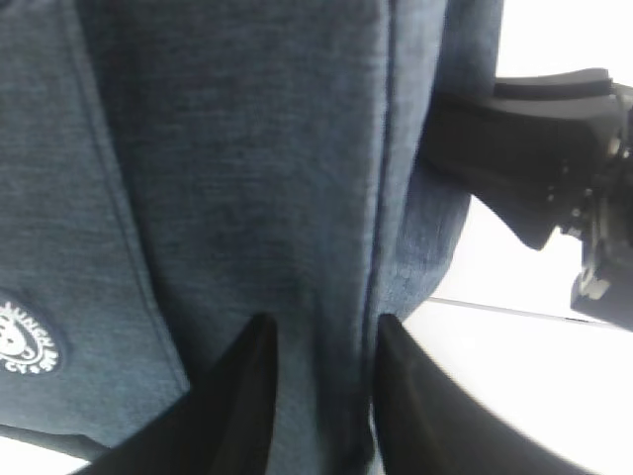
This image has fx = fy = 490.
what depth is pixel (174, 422) at
~3 inches

Is pixel (188, 418) farther from the camera than pixel (559, 414)? (yes/no)
no

Could you estimate how far pixel (455, 322) is from the camera?
~41 inches

From where this photo was taken, how far away is pixel (520, 388)?
~40 inches

